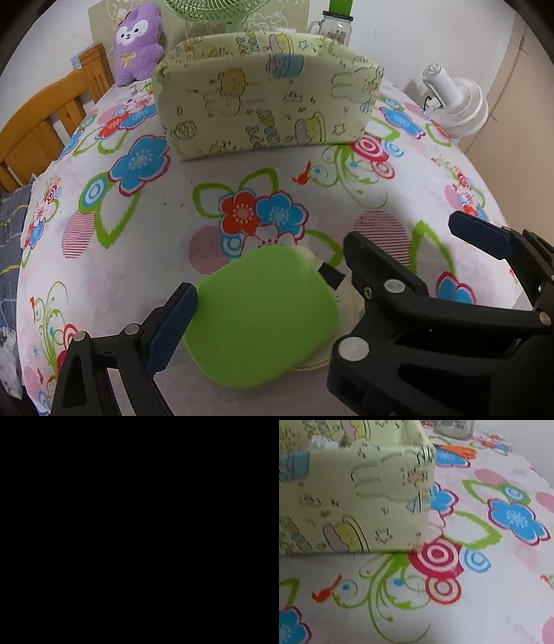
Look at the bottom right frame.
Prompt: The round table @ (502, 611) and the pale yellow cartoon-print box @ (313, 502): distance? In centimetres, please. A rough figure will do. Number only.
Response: 17

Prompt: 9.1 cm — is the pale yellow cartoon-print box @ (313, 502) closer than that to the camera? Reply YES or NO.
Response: NO

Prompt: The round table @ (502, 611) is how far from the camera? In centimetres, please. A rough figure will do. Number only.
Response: 19

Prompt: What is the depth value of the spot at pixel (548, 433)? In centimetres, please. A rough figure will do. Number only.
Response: 65

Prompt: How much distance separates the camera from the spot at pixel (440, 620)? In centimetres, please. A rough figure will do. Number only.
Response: 18

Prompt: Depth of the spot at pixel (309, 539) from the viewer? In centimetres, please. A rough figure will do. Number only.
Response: 20

